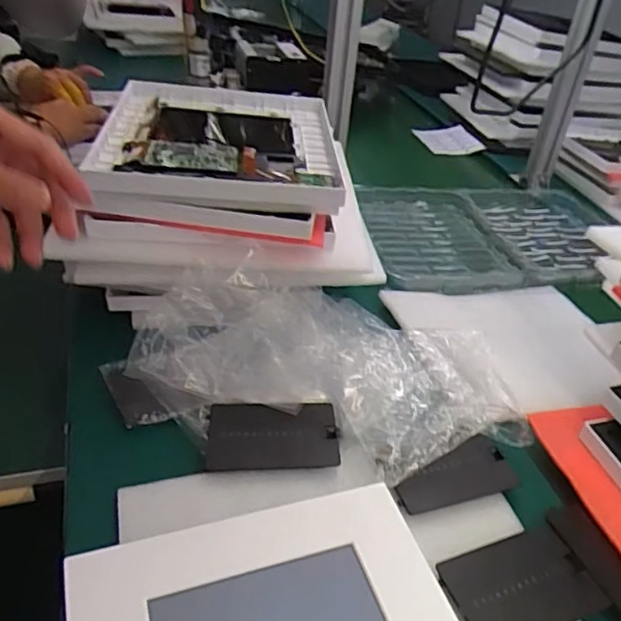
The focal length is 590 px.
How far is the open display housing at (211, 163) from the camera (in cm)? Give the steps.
Edge pixels: (79, 165), (343, 187)
Real size ~ 31.0 cm
Size in the image = sqrt((343 - 79)**2 + (187 - 165)**2) = 265 px
Distance from the camera = focal length * real size / size in the image = 590 * 31.0 / 265 = 69.0 cm
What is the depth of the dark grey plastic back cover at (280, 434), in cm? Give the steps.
Edge pixels: (205, 442), (339, 440)
Real size ~ 12.7 cm
Size in the image = sqrt((339 - 205)**2 + (442 - 440)**2) = 134 px
Distance from the camera = focal length * real size / size in the image = 590 * 12.7 / 134 = 55.9 cm
